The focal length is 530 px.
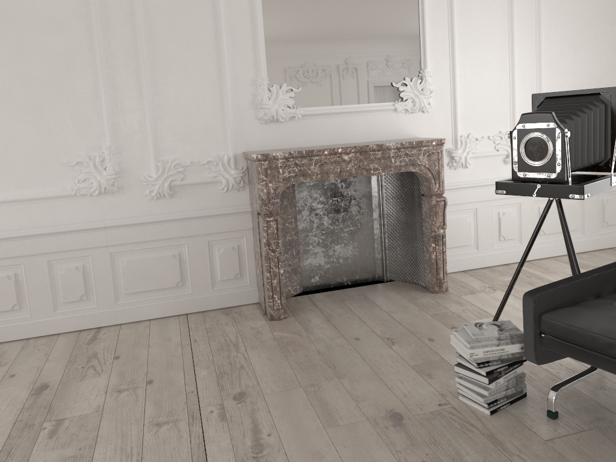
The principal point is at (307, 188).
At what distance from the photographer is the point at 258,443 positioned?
2438 millimetres

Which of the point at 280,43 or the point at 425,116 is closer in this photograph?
the point at 280,43

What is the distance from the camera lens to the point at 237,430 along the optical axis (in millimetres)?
2555

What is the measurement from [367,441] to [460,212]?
278 cm

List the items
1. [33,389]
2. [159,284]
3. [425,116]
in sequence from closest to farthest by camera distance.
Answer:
1. [33,389]
2. [159,284]
3. [425,116]

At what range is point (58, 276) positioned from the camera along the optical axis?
394cm

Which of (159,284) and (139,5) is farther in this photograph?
(159,284)

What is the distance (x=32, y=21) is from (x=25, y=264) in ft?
5.67

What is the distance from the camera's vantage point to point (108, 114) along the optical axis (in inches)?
153

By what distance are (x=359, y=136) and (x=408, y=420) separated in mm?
2456

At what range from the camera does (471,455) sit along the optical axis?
2248 mm

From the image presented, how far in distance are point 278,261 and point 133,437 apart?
1.64 meters

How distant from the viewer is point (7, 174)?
3.78 meters

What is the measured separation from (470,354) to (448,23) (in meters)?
3.02

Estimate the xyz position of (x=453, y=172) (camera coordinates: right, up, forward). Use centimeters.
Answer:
(129, 14, 472)

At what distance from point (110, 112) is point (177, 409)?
2.19m

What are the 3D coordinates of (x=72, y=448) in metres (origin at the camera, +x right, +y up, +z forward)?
(-1.11, -1.22, 2.50)

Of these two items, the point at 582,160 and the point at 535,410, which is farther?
the point at 582,160

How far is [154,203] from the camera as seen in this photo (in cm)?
407

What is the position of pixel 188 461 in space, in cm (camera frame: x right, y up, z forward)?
(-53, -120, 234)

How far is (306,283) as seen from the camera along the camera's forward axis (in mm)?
4576

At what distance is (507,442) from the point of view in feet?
7.61

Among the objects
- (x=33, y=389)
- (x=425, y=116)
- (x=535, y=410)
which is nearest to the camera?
(x=535, y=410)
